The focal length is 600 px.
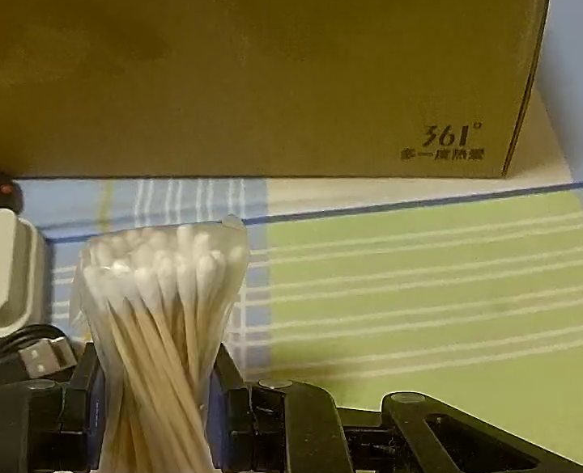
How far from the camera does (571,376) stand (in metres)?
0.211

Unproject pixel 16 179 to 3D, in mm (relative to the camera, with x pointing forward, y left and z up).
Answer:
(280, 137, 29)

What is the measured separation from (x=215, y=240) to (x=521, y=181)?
7.25 inches

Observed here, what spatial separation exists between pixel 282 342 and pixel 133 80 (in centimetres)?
11.5

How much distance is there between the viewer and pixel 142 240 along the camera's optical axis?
0.124 meters

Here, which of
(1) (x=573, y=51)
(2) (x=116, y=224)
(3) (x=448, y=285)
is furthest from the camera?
(1) (x=573, y=51)

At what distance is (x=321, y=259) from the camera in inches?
9.75

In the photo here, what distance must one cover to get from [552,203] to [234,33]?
157mm

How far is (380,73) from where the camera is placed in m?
0.213

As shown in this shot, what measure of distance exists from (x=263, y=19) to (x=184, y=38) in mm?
30

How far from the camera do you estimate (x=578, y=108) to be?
283 mm

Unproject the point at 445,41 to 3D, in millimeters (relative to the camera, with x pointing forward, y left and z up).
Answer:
(198, -56, 66)

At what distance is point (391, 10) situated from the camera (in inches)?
7.43

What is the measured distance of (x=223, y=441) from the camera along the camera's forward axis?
0.093 metres

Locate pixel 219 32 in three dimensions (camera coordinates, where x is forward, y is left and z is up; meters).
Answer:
(0.199, 0.023, 0.070)

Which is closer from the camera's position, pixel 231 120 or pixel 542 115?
pixel 231 120

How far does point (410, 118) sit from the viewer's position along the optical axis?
0.233m

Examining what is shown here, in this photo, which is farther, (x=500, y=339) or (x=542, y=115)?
(x=542, y=115)

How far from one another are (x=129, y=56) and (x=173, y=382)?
0.455 ft

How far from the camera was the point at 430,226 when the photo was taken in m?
0.252

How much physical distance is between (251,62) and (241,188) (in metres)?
0.072

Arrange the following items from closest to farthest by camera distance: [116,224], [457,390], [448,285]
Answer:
[457,390] < [448,285] < [116,224]

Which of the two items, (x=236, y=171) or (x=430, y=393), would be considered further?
(x=236, y=171)
